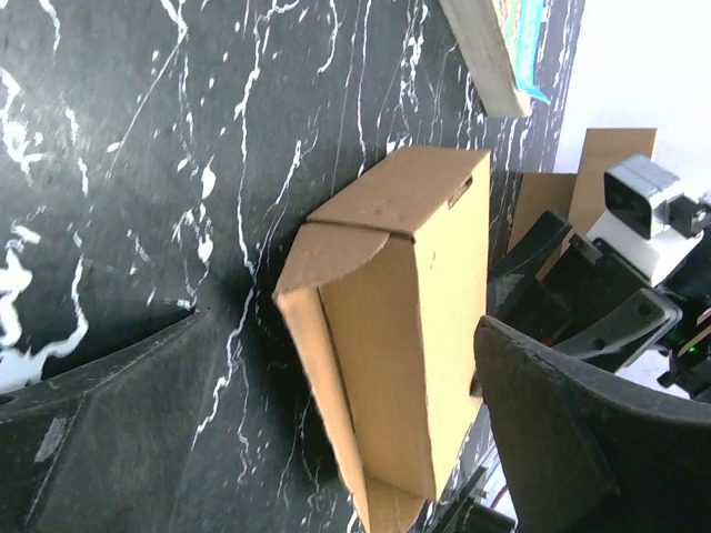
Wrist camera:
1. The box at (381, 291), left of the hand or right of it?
right
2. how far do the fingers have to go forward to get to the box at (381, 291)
2.7 centimetres
